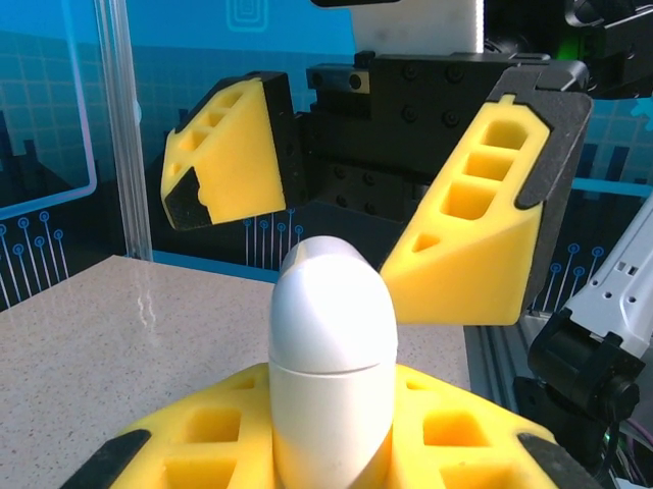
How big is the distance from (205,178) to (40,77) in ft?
2.227

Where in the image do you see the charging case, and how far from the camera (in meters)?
[332, 336], 0.057 meters

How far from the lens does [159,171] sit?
814 mm

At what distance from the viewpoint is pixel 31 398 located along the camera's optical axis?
452mm

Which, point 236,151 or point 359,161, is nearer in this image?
point 236,151

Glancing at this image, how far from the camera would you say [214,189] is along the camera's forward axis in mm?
145

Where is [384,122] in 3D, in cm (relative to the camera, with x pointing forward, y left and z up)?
(15.6, -2.3, 4.8)

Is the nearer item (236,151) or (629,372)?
(236,151)

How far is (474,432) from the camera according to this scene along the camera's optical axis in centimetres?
6.4

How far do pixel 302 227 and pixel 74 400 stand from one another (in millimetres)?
457

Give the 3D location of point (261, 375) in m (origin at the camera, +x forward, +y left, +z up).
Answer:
(0.079, 0.013, -0.026)

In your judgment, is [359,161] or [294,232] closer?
[359,161]

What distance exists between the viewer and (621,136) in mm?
590

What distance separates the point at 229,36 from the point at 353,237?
42.1cm

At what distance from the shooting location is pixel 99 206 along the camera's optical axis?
77.2 cm

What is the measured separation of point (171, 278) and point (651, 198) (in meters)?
0.716

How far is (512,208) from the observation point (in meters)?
0.085

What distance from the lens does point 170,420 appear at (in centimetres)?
6.4
